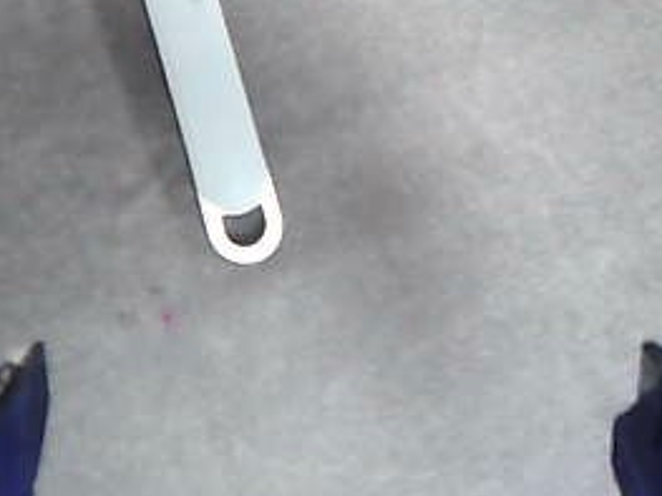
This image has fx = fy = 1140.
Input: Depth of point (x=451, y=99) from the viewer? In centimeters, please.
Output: Approx. 31.2 cm
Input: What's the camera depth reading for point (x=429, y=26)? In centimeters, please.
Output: Approx. 31.5 cm
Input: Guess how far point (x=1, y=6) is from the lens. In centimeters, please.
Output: Approx. 29.7 cm
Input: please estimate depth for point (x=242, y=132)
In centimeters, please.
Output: Approx. 29.6 cm
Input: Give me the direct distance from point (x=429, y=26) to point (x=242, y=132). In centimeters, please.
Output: Approx. 6.3 cm
